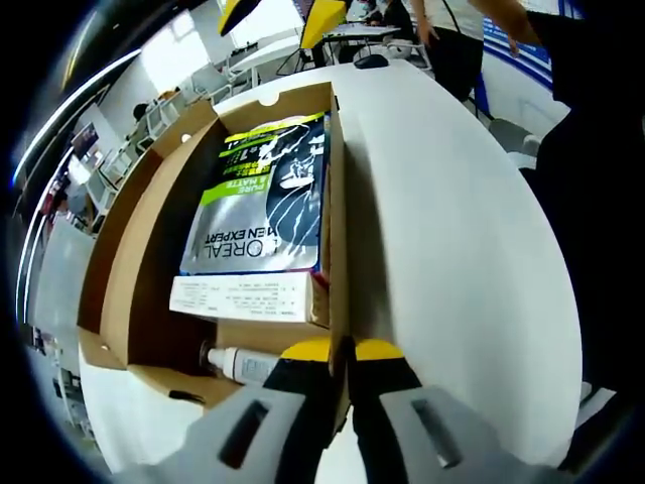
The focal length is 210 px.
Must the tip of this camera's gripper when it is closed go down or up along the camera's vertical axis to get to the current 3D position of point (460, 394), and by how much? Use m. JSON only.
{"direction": "down", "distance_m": 0.067}

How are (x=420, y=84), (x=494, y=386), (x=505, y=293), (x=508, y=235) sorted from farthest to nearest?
(x=420, y=84) > (x=508, y=235) > (x=505, y=293) > (x=494, y=386)

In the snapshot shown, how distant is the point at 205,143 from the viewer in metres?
0.19

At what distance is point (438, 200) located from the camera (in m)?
0.20

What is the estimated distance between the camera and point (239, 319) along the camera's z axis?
0.11 m

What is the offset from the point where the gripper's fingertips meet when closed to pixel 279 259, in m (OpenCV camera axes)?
(-0.032, -0.042, 0.001)

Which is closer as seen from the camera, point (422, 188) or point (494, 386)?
point (494, 386)

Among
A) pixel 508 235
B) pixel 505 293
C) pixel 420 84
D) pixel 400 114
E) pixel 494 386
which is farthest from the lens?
pixel 420 84

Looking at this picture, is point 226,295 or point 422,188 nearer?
point 226,295

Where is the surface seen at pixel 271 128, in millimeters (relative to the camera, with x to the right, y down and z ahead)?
(-69, -124, 194)

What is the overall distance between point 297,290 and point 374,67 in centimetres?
61.7

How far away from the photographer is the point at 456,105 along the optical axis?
0.947 ft

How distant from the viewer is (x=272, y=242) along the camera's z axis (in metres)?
0.13

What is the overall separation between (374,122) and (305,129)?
154 mm

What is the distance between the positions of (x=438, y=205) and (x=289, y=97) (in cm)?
20.6

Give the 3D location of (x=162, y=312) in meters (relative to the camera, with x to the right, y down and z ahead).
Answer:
(-0.141, 0.054, 0.124)

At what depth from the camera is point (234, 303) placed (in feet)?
0.37

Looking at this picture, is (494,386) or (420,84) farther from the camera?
(420,84)

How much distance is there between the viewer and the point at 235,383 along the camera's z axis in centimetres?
12.6

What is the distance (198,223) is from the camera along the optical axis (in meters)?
0.15

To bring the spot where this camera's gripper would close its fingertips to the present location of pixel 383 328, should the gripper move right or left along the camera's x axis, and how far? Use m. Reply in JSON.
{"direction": "right", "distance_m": 0.039}

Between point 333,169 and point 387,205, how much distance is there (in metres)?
0.09

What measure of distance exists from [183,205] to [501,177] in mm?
359

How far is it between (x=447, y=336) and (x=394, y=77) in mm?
532

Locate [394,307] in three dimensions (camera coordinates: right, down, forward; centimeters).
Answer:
(4.6, 4.9, 16.2)

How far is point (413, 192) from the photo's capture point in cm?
21.0

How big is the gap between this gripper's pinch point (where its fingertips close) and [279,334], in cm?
5.9
